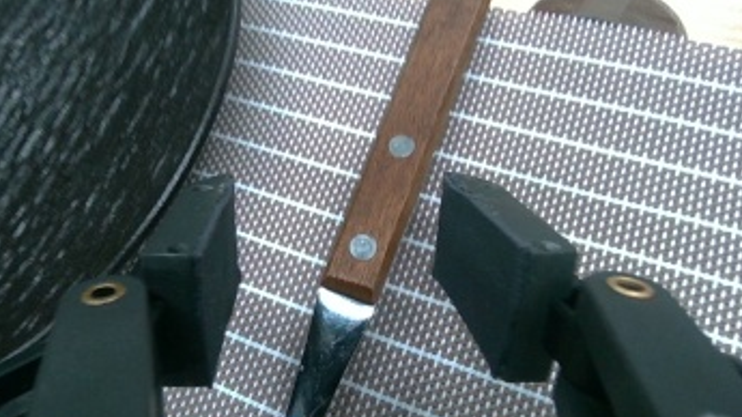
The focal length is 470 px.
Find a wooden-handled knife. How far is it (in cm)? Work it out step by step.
Position in the image: (414, 121)
Edges: (346, 216), (400, 237)
Apparent span = √((400 − 346)² + (237 − 216)²) = 58 px
Real span ≈ 1.3 cm
Depth = focal length × real span ÷ apparent span = 470 × 1.3 ÷ 58 = 10.5 cm
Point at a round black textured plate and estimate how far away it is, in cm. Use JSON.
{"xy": [41, 69], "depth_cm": 14.6}
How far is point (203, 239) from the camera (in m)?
0.077
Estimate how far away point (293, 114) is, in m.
0.136
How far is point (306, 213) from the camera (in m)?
0.126
